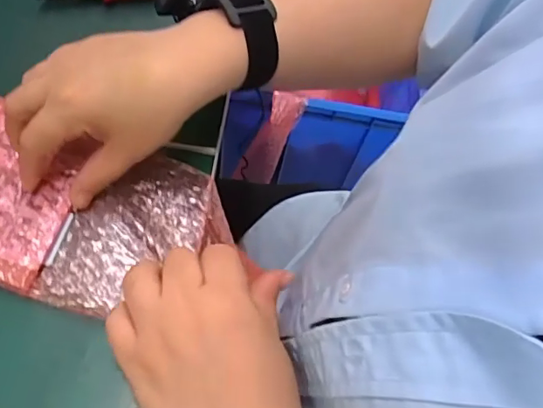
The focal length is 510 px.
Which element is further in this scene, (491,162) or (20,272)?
(20,272)

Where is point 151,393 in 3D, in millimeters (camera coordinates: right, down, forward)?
(-60, 91, 253)

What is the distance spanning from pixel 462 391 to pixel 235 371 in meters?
0.096

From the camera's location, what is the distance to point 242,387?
0.245 metres

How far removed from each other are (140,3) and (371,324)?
0.316 meters

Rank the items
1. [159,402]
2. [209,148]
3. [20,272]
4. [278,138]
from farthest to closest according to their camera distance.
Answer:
[278,138] > [209,148] > [20,272] > [159,402]

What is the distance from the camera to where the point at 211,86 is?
11.63 inches

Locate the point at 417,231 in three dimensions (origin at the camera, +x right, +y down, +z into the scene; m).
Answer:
(0.057, 0.010, 0.226)

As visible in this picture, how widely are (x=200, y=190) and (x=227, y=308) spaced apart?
0.340ft

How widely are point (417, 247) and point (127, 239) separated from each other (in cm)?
17.4

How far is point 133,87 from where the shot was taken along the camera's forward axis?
0.270 m

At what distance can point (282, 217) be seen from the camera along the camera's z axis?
1.941 ft

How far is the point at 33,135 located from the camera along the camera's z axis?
0.271 meters

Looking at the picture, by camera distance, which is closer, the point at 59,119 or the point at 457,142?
the point at 457,142

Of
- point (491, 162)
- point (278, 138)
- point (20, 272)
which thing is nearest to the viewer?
point (491, 162)

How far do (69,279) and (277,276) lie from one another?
12.6 centimetres

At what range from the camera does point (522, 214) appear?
0.205 metres

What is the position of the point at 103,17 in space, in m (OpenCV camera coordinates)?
(-0.142, -0.158, 0.398)

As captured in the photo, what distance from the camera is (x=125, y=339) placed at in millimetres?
259

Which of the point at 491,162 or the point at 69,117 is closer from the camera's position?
the point at 491,162

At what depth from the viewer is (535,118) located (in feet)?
0.682

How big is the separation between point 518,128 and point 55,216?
0.250 m

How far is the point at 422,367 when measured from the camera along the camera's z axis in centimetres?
20.3
